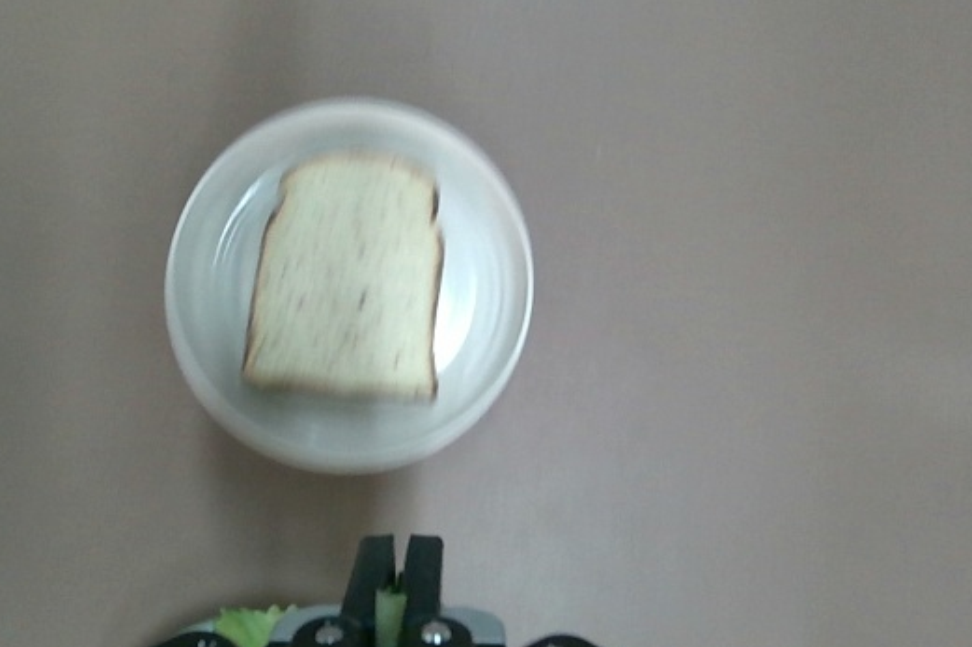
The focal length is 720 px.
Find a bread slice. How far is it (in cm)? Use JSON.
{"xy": [346, 289], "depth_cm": 40.6}
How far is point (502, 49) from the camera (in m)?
0.436
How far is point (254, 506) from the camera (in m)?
0.408
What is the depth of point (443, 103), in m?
0.432
